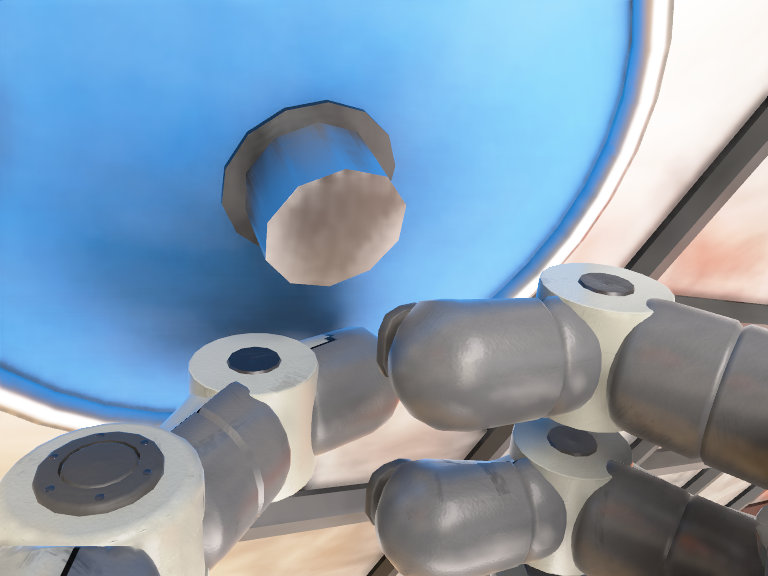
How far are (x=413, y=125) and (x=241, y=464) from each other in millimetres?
72

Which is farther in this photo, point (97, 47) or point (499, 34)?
point (499, 34)

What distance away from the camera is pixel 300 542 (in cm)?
33.2

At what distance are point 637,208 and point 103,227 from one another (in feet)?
0.616

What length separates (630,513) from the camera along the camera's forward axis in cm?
10.7

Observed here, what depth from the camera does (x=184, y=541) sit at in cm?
9.6

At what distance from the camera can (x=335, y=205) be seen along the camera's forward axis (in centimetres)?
11.9

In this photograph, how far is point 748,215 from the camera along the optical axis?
277 millimetres

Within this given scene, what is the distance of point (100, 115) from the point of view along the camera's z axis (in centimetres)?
10.8

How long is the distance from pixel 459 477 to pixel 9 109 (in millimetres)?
91

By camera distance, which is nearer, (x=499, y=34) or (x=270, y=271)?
(x=499, y=34)

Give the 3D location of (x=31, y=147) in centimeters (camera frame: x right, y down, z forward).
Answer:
(-5.6, -2.3, 10.7)

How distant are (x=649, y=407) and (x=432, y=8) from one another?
0.248 ft

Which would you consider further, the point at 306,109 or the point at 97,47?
the point at 306,109

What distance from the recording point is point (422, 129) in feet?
0.444

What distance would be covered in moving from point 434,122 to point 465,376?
0.063 m

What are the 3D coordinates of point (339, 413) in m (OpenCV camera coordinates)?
(-0.009, 0.026, 0.137)

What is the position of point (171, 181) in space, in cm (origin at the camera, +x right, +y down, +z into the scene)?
(-3.9, -1.9, 12.1)

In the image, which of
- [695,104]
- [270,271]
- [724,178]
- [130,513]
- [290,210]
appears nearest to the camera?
[130,513]

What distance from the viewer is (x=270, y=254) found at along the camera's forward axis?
12.1cm

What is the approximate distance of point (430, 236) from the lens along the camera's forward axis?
159 millimetres

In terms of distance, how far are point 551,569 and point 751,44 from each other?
6.81 inches

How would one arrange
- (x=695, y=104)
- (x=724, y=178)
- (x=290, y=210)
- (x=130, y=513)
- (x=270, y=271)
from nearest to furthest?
1. (x=130, y=513)
2. (x=290, y=210)
3. (x=270, y=271)
4. (x=695, y=104)
5. (x=724, y=178)
